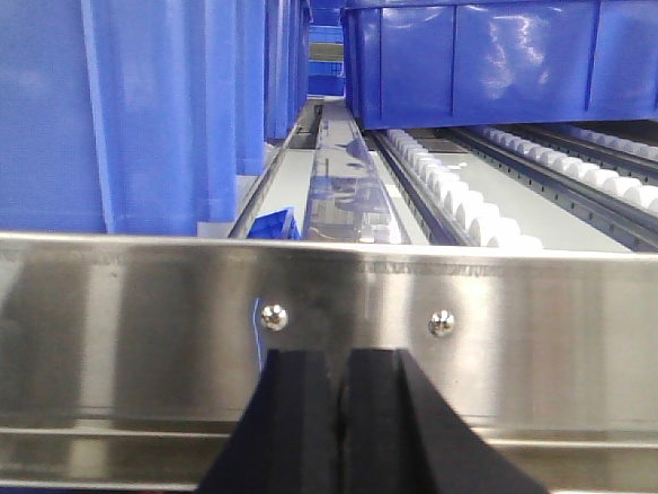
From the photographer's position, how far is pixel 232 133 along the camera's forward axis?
22.5cm

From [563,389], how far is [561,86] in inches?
26.59

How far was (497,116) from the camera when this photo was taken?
2.598 feet

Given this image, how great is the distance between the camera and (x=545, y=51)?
0.754 metres

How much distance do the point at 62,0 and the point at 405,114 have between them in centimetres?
65.3

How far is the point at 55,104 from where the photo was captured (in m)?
0.191

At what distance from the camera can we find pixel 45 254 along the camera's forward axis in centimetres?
19.0

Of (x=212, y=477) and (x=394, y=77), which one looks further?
(x=394, y=77)

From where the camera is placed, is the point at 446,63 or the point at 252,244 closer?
the point at 252,244

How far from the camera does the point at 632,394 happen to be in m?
0.203

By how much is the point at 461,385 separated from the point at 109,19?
0.572 ft

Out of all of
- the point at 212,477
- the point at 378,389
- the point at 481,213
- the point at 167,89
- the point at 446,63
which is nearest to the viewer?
the point at 212,477

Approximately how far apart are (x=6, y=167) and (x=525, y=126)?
30.35 inches

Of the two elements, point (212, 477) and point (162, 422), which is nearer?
point (212, 477)

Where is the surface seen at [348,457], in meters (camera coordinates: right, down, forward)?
(0.003, 0.030, 0.080)

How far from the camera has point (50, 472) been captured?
20.0 centimetres

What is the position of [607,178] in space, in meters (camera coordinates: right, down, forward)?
(0.233, -0.057, 0.465)

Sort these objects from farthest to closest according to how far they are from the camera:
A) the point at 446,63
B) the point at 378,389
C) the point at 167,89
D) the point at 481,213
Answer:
1. the point at 446,63
2. the point at 481,213
3. the point at 167,89
4. the point at 378,389

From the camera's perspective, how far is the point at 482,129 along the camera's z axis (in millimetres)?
819

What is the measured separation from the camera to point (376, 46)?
2.472 feet

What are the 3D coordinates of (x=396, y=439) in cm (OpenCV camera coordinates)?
(1.0, 2.9, 8.5)

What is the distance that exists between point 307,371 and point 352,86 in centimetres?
78.3

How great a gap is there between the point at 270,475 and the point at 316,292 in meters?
0.122
